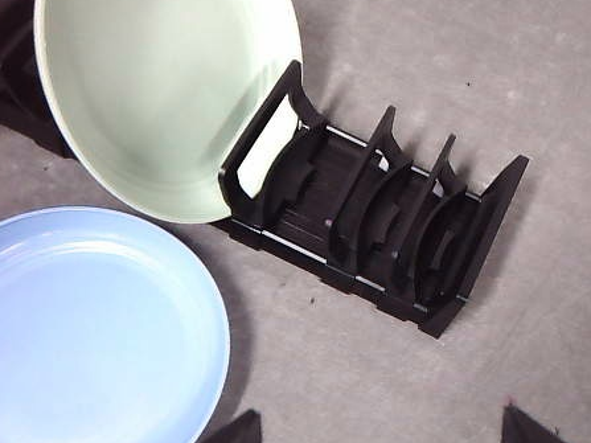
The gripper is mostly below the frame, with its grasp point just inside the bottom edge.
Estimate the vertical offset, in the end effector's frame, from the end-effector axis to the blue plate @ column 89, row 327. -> down by 10 cm
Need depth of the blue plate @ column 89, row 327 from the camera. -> approx. 39 cm
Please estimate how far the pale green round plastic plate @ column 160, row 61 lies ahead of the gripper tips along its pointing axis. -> approx. 31 cm
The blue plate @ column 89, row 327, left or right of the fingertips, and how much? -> left by 19 cm
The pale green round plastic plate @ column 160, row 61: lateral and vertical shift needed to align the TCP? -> left by 14 cm / up by 7 cm
